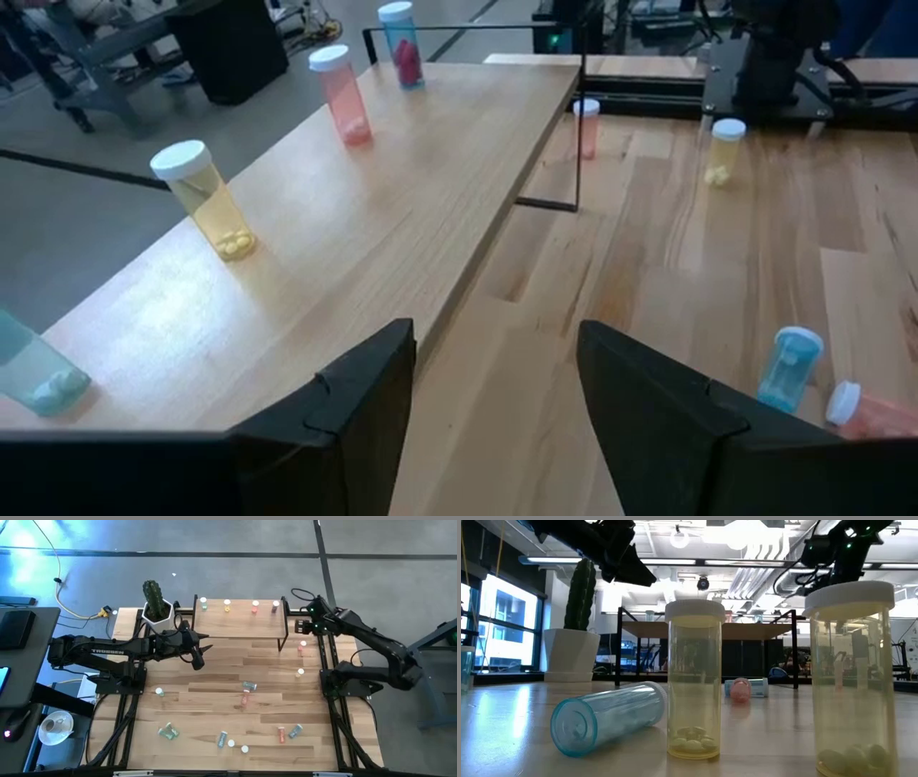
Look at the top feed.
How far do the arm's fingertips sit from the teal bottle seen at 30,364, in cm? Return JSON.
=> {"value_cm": 20.4}
